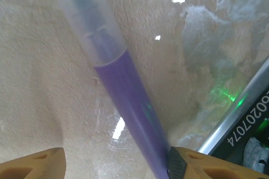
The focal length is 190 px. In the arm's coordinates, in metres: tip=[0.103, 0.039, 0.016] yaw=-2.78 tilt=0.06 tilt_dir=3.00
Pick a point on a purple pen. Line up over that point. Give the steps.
Purple pen: at (127, 95)
Spot straight below the gripper: (117, 141)
Offset right in the picture ~ 0.005 m
Offset up in the picture ~ 0.032 m
Picture right, in the arm's axes = (cos(yaw), sin(yaw)) = (cos(-2.78), sin(-2.78)) = (-0.935, -0.354)
Picture up, in the arm's axes = (-sin(yaw), cos(yaw)) = (0.354, -0.935)
Move = offset right * picture right + offset up * picture up = 0.005 * (-0.935, -0.354) + 0.032 * (0.354, -0.935) = (0.007, -0.032) m
New position = tip + move = (0.103, 0.039) + (0.007, -0.032) = (0.110, 0.007) m
Length of the move = sqrt(0.007**2 + (-0.032)**2) = 0.033 m
Already lined up (within 0.02 m)? 0.033 >= 0.02, so no
